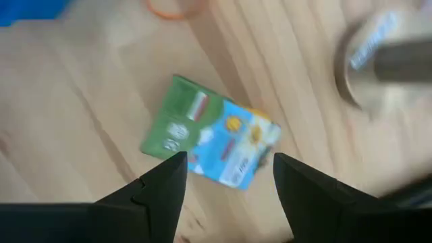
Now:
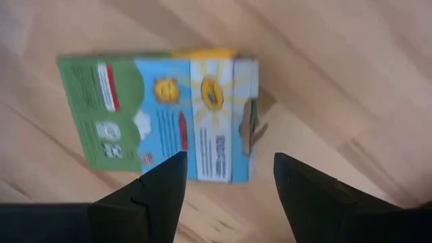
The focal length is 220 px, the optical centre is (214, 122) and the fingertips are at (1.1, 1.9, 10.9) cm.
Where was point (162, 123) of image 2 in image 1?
[219, 140]
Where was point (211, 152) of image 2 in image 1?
[236, 167]
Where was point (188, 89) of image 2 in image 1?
[245, 127]
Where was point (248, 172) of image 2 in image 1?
[249, 185]
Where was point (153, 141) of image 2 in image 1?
[205, 148]
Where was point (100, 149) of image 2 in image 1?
[161, 140]
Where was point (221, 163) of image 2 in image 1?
[238, 175]
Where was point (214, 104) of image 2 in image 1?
[254, 140]
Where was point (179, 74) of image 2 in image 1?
[244, 118]
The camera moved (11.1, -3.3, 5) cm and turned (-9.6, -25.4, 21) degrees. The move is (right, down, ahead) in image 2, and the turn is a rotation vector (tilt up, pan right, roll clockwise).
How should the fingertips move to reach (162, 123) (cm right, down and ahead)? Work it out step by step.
Same point in image 1: (219, 140)
Lens distortion: small
Without the rotation = (219, 140) rotated by (9.6, 25.4, -21) degrees = (323, 80)
Parallax in x = 323 - 162 = 161 px
Pixels from centre = 323 - 214 = 109 px
Depth = (focal length * move right - pixels from centre * move ahead) / parallax = (220 * 11.1 - 109 * 5) / 161 = (2442 - 545) / 161 = 1897 / 161 = 11.8 cm
Right of the camera = (x - centre x) * depth / focal length = (162 - 214) * 11.8 / 220 = -2.8 cm
Down from the camera = (y - centre y) * depth / focal length = (123 - 122) * 11.8 / 220 = 0.1 cm
Offset = (right, down, depth) - fingertips = (-2.8, 0.1, 11.8) - (1.1, 1.9, 10.9) = (-3.9, -1.8, 0.9) cm
Would closing now pinch that exact spot? maybe
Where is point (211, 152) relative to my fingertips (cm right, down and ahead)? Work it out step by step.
Same point in image 1: (236, 167)
Lens distortion: small
Without the rotation = (236, 167) rotated by (9.6, 25.4, -21) degrees = (354, 102)
Parallax in x = 354 - 211 = 143 px
Pixels from centre = 354 - 214 = 140 px
Depth = (focal length * move right - pixels from centre * move ahead) / parallax = (220 * 11.1 - 140 * 5) / 143 = (2442 - 700) / 143 = 1742 / 143 = 12.2 cm
Right of the camera = (x - centre x) * depth / focal length = (211 - 214) * 12.2 / 220 = -0.2 cm
Down from the camera = (y - centre y) * depth / focal length = (152 - 122) * 12.2 / 220 = 1.7 cm
Offset = (right, down, depth) - fingertips = (-0.2, 1.7, 12.2) - (1.1, 1.9, 10.9) = (-1.3, -0.2, 1.3) cm
Would closing now pinch that exact spot? maybe
